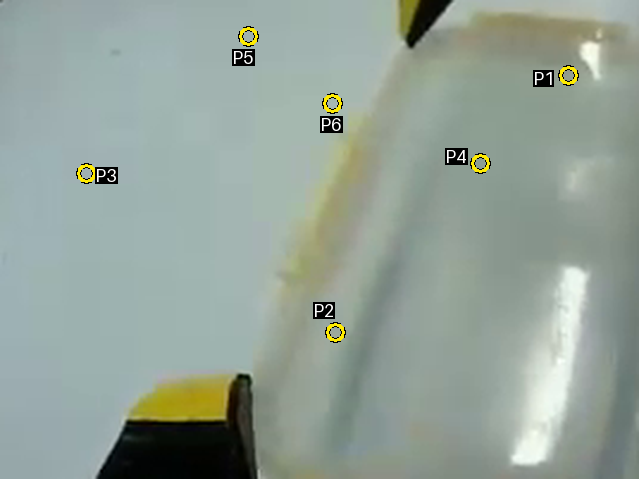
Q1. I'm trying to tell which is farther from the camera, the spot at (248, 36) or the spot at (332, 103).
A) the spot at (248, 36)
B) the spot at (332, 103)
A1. A

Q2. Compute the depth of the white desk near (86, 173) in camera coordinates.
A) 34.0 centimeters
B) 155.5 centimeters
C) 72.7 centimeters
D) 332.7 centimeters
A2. A

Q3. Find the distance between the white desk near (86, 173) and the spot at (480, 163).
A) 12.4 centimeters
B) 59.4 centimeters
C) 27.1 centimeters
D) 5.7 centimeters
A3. C

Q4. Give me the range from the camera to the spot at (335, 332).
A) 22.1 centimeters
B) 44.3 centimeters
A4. A

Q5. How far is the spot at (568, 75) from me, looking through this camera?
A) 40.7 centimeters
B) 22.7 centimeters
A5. B

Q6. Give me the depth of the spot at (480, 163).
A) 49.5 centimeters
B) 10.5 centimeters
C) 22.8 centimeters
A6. C

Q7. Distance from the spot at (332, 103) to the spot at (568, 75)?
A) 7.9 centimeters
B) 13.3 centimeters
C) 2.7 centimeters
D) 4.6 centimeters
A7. B

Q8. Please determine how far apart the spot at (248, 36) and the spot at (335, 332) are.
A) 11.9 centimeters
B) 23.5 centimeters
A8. B

